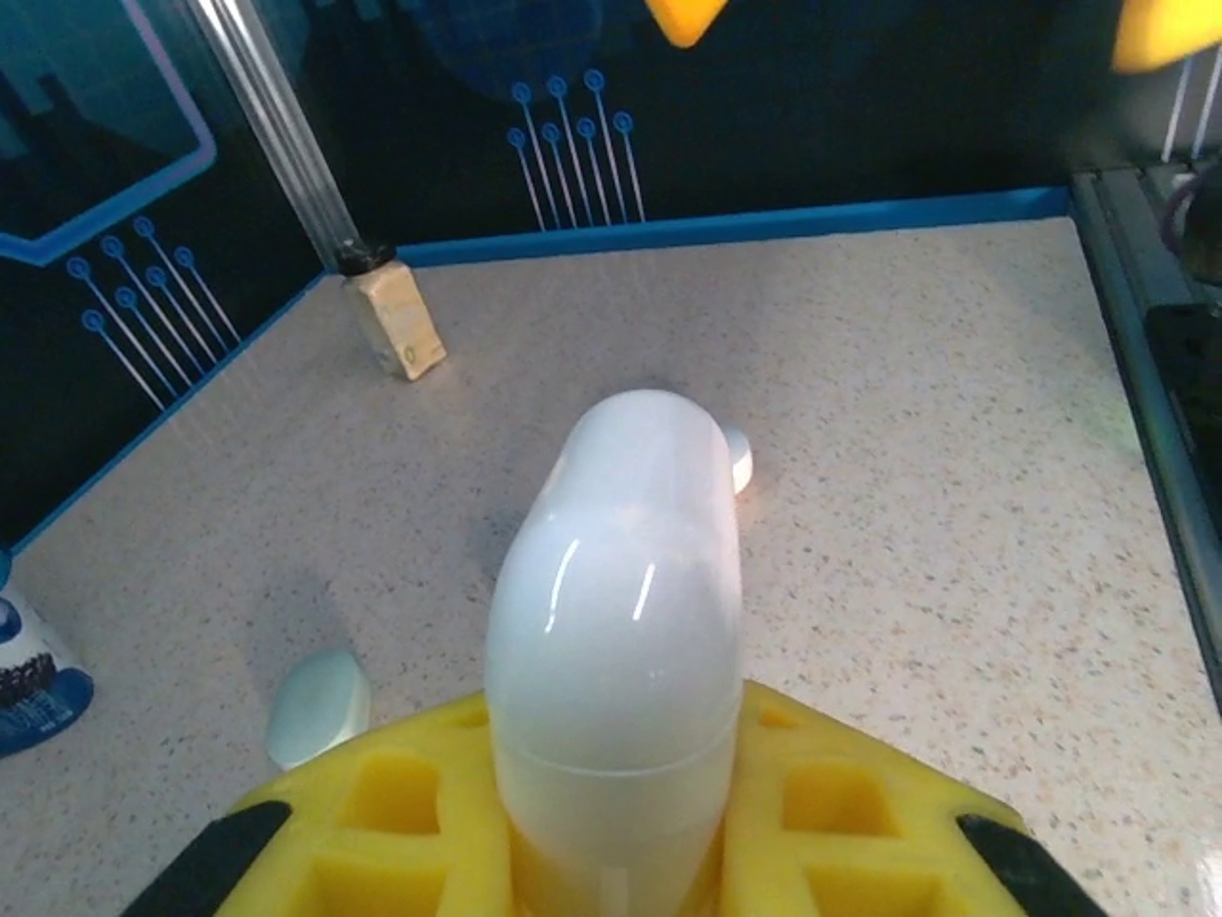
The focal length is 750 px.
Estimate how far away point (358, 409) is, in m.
0.572
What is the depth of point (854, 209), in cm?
65.8
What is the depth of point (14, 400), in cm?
56.4
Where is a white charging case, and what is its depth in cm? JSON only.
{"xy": [617, 631], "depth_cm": 5.5}
